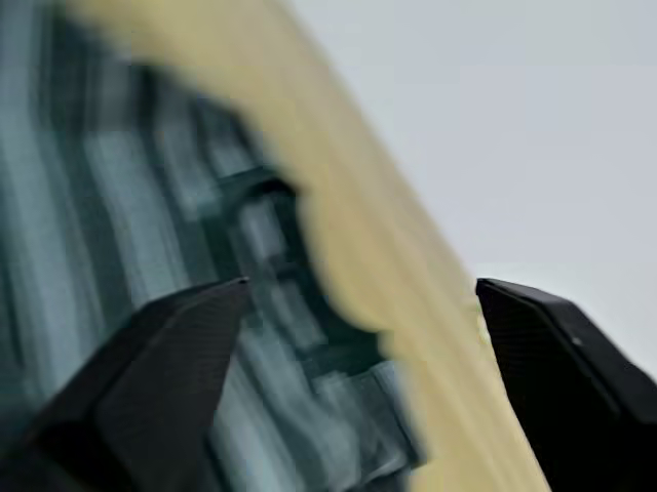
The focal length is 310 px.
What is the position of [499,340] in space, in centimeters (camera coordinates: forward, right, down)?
(8.4, 4.4, 2.1)

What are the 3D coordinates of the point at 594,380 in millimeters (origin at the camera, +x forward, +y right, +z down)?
(53, 44, 20)

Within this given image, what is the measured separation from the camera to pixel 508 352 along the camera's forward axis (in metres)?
0.080

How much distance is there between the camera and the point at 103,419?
4.5cm

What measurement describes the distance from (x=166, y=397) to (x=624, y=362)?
8.5 cm

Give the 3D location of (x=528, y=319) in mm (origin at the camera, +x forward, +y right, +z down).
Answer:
(69, 43, 12)

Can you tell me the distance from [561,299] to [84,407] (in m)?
0.091

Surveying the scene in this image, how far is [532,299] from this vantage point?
2.76 inches

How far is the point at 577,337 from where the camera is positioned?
59 mm

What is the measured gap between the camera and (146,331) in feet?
0.194

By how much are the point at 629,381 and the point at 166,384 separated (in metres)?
0.082

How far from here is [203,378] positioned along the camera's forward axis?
0.240ft

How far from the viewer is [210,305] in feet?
0.246

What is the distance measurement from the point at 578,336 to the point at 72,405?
3.37 inches

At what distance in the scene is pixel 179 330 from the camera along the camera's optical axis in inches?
2.48

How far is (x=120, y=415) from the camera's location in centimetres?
4.8
